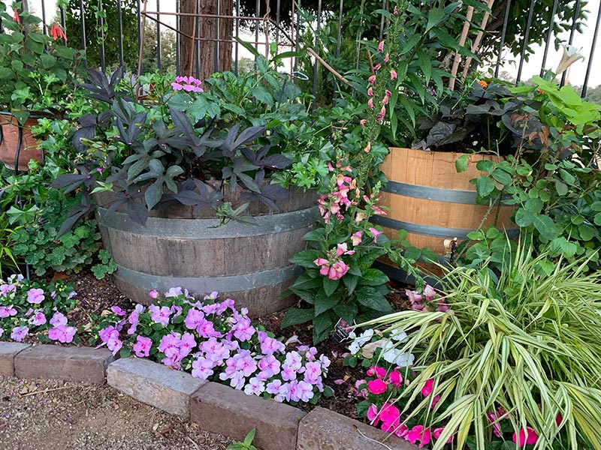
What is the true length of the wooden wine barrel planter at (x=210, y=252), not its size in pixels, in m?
approximately 0.57 m
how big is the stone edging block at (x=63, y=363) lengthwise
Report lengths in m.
approximately 0.27 m
